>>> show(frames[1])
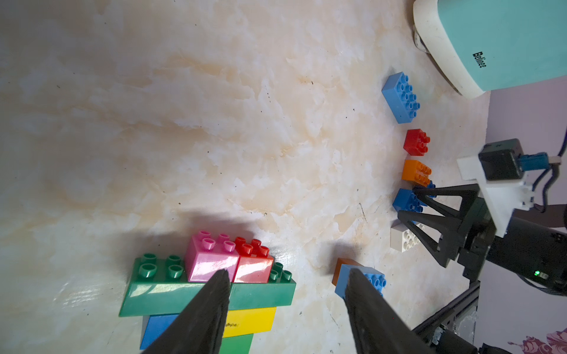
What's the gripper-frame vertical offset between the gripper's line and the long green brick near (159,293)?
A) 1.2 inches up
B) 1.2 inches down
B
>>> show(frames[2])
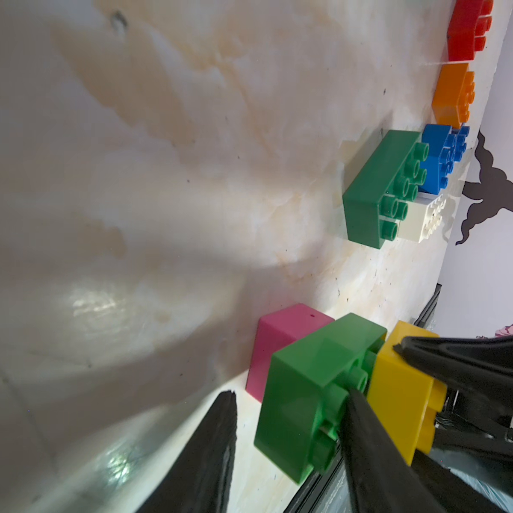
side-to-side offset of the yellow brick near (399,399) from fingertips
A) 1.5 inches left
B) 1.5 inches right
B
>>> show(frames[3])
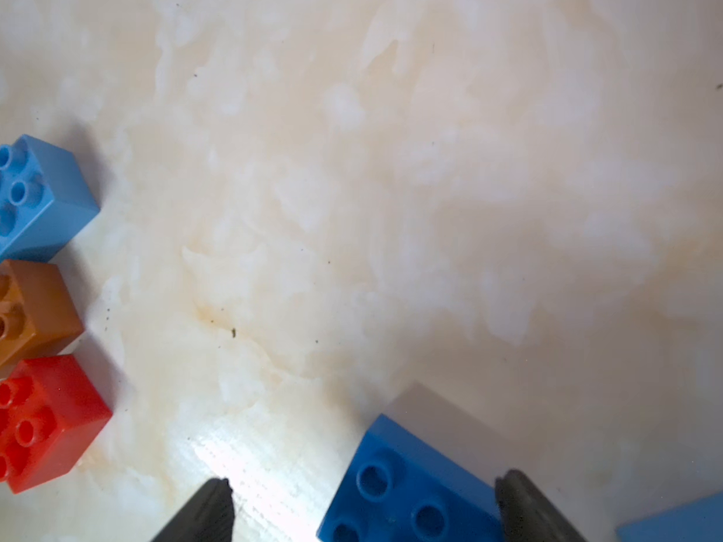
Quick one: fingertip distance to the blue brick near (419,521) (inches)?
0.7 inches
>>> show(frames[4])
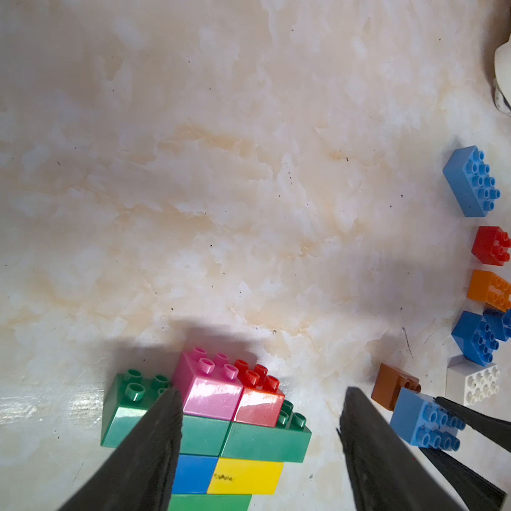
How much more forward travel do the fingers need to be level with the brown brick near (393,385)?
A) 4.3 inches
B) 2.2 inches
A
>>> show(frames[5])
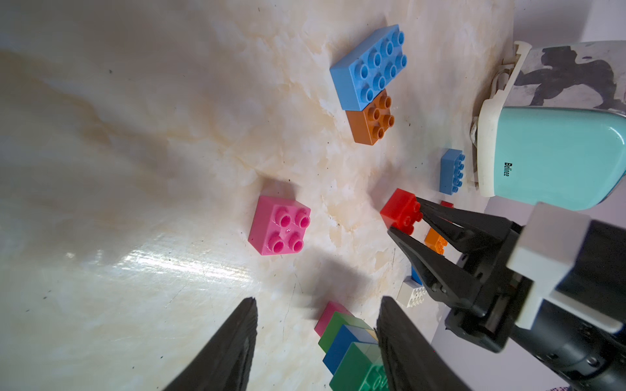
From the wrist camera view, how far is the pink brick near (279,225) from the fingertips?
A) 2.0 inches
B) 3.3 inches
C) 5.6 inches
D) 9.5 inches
A
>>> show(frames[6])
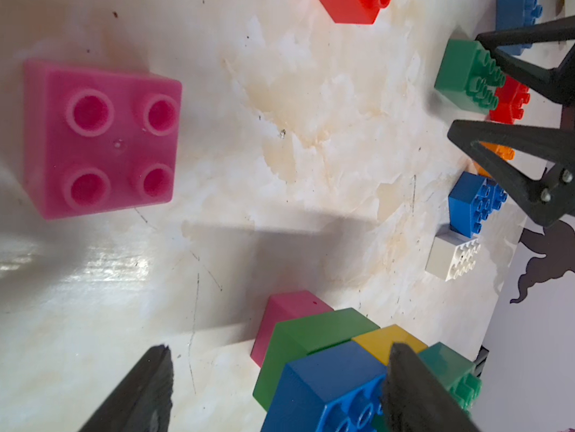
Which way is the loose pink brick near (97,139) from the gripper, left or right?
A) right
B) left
B
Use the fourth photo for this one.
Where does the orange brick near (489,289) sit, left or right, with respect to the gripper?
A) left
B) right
B
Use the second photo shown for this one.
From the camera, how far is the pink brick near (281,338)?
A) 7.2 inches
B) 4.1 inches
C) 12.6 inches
B
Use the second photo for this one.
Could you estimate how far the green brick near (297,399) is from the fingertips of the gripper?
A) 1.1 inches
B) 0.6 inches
B
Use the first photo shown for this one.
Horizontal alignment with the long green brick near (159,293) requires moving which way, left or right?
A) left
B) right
A
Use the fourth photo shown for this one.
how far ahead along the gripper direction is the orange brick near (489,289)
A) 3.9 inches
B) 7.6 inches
B
